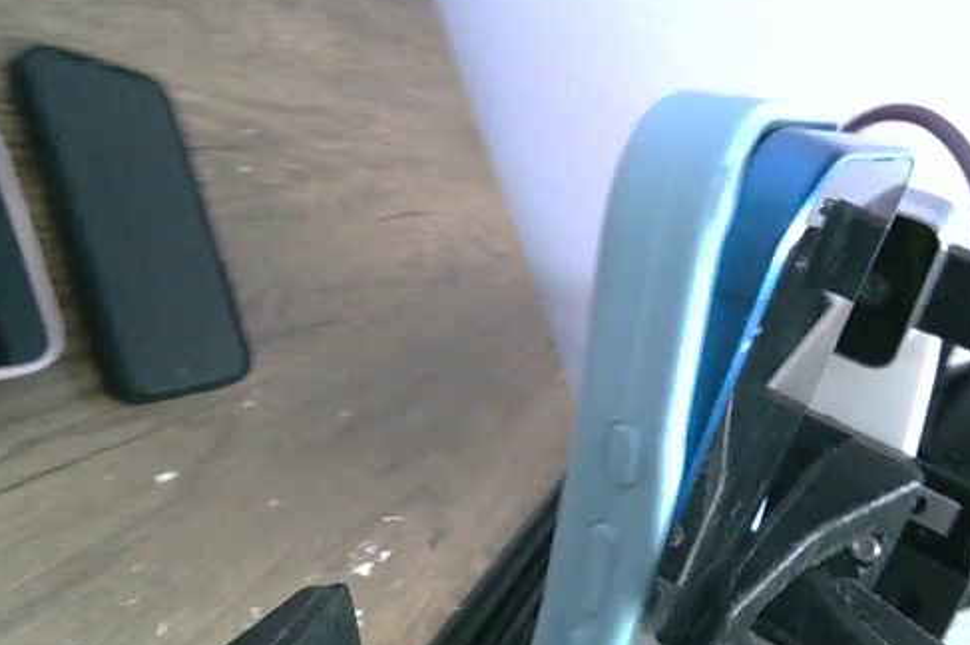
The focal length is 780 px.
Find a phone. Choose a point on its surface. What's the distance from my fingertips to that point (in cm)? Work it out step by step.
Where the fingertips would meet: at (578, 627), depth ≈ 9.5 cm
Phone: at (164, 321), depth ≈ 33.3 cm
Ahead = object depth - fingertip depth = 33.3 - 9.5 = 23.8 cm
Right of the fingertips ≈ -17.7 cm
Down from the fingertips ≈ -4.4 cm
Total distance = √(ahead² + right² + down²) = √(23.8² + (-17.7)² + (-4.4)²) = 30.0 cm
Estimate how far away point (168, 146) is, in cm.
36.3
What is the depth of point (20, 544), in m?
0.264
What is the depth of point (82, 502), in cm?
28.8
